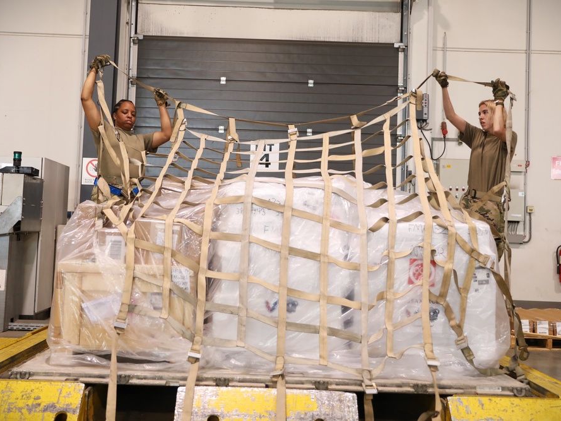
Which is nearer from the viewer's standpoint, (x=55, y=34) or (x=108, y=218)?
(x=108, y=218)

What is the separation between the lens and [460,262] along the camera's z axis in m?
2.42

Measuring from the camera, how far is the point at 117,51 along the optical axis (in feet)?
18.7

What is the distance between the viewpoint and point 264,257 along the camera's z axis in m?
2.41

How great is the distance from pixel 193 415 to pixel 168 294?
0.62 metres

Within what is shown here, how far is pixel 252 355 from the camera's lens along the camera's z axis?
2.43 m

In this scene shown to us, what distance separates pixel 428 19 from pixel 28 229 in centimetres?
577

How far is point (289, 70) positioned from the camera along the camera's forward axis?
20.6 feet

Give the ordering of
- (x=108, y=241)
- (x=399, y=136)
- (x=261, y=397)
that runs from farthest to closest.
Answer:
(x=399, y=136)
(x=108, y=241)
(x=261, y=397)

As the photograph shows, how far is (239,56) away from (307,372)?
5.03 meters

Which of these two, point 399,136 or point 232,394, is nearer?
point 232,394

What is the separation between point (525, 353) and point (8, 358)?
3.04 meters

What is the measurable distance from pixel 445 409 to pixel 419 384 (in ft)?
0.53

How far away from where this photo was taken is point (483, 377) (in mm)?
2410

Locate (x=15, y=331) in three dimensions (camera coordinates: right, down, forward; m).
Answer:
(-2.71, 1.24, 4.51)

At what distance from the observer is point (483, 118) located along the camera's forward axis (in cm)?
378

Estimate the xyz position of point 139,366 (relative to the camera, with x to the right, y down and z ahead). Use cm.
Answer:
(-78, 86, 242)

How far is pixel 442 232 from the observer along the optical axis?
2.44 metres

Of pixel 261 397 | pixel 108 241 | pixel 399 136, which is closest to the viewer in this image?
pixel 261 397

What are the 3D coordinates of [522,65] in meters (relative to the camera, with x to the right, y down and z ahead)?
(3.49, -2.09, 6.21)

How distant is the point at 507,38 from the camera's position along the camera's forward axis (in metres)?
6.21

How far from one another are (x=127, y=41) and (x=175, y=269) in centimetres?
494
